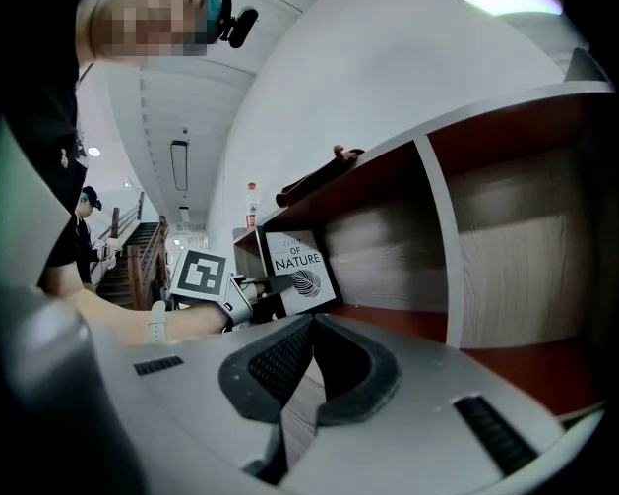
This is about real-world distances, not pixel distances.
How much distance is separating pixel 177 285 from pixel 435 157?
28.5 cm

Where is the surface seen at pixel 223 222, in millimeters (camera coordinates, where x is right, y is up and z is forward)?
(-891, 253, 1411)

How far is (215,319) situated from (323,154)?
1.334ft

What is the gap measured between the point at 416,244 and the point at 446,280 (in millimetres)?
72

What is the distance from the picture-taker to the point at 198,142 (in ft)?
4.84

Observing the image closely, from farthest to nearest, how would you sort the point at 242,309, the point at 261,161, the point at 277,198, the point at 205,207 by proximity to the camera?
the point at 205,207 > the point at 261,161 > the point at 277,198 > the point at 242,309

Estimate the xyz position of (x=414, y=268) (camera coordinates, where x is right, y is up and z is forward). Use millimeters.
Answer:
(169, -34, 209)

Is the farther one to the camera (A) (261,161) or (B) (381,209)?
(A) (261,161)

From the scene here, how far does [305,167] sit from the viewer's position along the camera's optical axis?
1.297 ft

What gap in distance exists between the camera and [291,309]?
0.888 feet

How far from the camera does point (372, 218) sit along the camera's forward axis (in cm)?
26.1

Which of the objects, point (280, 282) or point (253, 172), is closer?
point (280, 282)

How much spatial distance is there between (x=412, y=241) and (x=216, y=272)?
0.29 metres

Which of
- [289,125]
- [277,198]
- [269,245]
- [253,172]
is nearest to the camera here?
[277,198]

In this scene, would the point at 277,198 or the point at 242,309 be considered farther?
the point at 277,198

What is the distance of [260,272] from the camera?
61.1cm

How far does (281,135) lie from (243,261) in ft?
1.74

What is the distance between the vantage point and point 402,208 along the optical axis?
21.8 centimetres

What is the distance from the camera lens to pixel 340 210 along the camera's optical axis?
28.8 centimetres

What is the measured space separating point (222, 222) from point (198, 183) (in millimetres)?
1673

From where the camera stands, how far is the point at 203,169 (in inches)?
78.07

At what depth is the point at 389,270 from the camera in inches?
9.56

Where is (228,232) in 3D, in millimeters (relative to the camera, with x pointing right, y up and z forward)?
(-719, 129, 1225)
